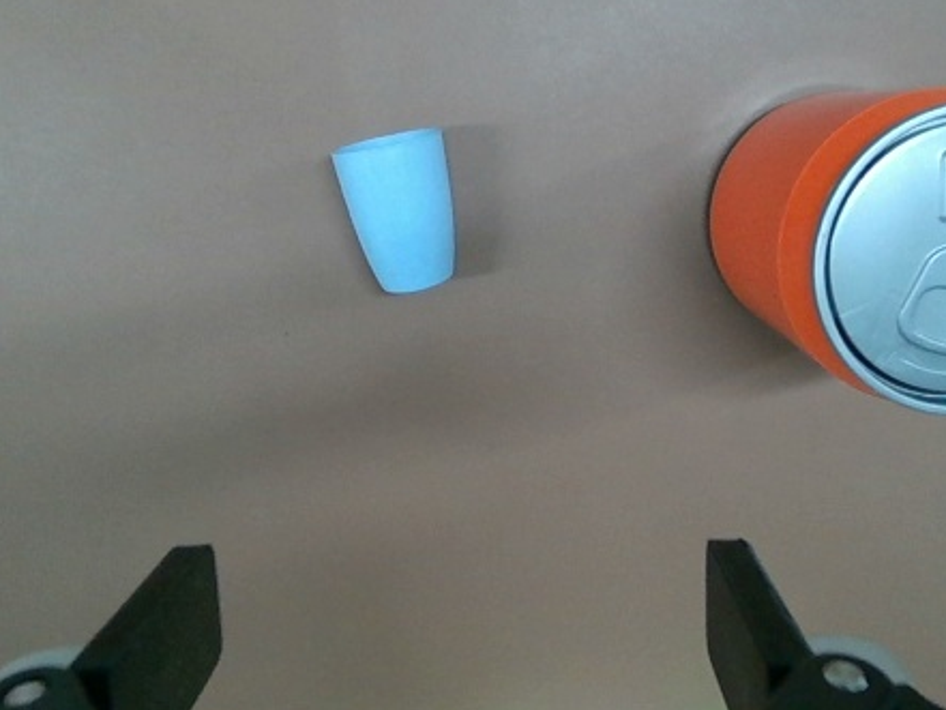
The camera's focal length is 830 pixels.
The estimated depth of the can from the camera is 438 mm.
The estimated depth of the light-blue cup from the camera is 558 mm.
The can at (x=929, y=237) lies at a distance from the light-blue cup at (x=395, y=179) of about 326 mm.
